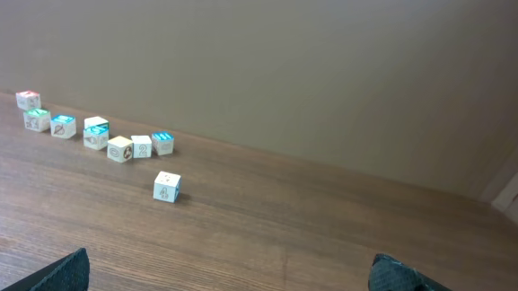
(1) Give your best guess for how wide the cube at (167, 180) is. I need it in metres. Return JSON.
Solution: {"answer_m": 0.033}
